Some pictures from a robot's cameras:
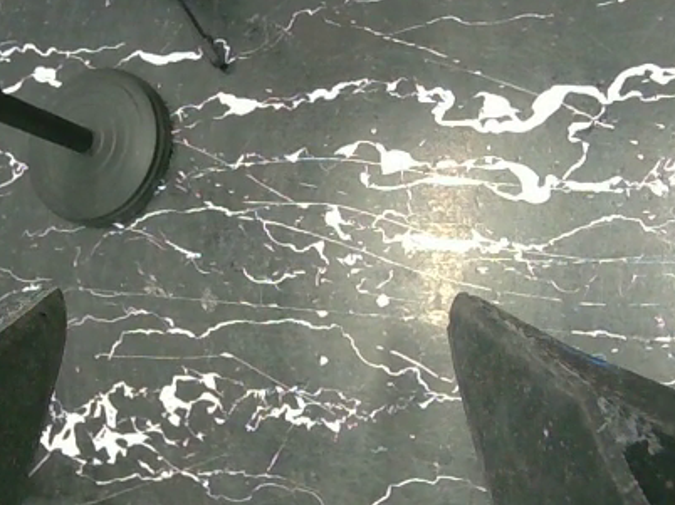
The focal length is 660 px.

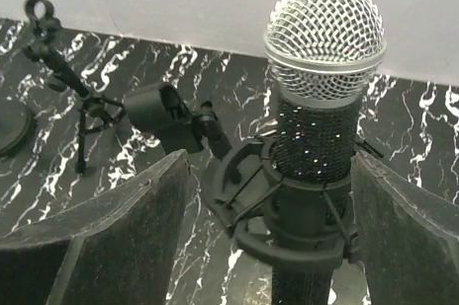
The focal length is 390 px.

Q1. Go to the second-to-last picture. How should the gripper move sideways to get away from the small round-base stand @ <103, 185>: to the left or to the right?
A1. right

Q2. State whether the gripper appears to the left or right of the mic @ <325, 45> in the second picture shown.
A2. left

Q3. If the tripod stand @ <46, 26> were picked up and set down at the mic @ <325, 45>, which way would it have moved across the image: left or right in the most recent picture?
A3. right

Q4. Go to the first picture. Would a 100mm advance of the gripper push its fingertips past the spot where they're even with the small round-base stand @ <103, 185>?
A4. no

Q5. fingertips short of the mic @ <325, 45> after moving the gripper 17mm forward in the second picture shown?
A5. yes

